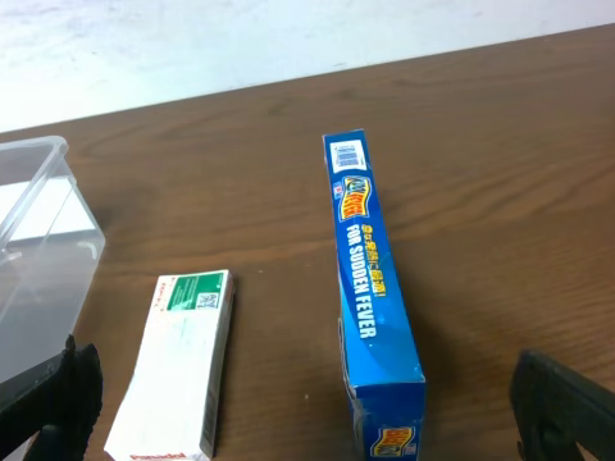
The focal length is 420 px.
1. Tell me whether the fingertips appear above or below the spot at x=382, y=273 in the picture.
Below.
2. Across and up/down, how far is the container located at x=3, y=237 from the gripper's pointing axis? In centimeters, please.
Left 17.8 centimeters, then down 3.4 centimeters.
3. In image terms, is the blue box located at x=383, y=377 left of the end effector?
No.
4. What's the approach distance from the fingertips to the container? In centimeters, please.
Approximately 14.4 centimeters.
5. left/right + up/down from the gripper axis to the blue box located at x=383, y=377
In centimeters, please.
Right 2.7 centimeters, then down 3.3 centimeters.
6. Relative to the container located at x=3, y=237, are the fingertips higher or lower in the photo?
Lower.
